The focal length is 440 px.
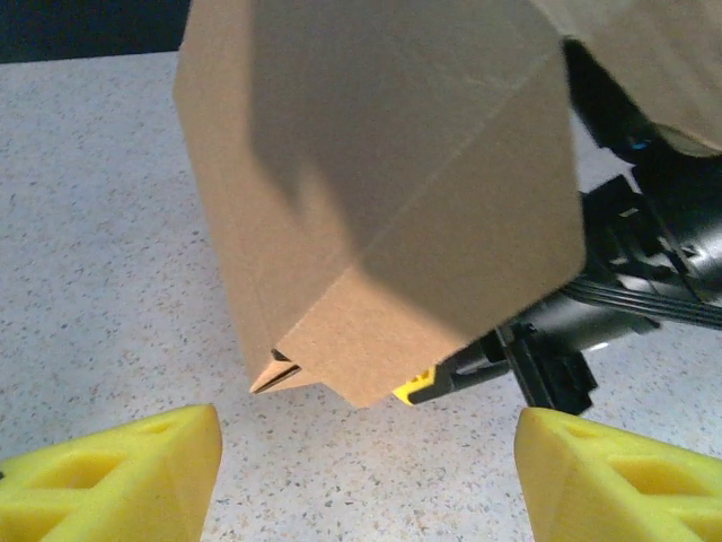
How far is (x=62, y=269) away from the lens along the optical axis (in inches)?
12.08

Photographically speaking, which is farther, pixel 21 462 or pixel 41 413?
pixel 41 413

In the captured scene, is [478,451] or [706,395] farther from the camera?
[706,395]

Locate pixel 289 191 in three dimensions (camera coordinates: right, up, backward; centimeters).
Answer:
(-2.6, 2.8, -15.9)

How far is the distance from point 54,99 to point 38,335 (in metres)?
0.246

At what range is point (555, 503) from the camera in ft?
0.247

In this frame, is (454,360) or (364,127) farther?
(454,360)

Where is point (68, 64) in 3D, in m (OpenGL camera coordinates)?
(-0.291, 0.204, -0.431)

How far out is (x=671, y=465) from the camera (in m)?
0.068

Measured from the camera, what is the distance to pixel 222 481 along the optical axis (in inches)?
9.89

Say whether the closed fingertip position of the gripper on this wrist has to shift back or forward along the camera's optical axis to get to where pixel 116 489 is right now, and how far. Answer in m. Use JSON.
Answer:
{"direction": "back", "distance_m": 0.032}

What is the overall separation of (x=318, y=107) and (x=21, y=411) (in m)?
0.253

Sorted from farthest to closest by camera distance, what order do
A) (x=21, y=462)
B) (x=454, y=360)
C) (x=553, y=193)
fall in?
(x=454, y=360) > (x=553, y=193) > (x=21, y=462)

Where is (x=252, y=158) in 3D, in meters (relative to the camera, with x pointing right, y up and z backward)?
(-0.046, 0.047, -0.184)

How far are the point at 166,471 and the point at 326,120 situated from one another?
0.347ft

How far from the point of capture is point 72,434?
25.0 centimetres

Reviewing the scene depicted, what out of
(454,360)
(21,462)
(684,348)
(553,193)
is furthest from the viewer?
(684,348)

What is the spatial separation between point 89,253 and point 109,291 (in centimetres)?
3.8

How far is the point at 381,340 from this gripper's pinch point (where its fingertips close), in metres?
0.054

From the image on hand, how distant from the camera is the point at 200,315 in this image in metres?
0.307

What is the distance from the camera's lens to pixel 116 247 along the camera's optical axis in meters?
0.325

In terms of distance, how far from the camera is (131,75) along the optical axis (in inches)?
17.36

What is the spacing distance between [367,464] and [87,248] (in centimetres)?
25.1

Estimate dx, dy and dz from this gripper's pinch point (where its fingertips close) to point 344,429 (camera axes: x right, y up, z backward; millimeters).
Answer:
(-12, -68, -188)

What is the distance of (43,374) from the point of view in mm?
266

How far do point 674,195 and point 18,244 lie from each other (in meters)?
0.386

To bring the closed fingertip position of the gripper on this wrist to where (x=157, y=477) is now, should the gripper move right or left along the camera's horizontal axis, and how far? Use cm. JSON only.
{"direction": "left", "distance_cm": 3.3}
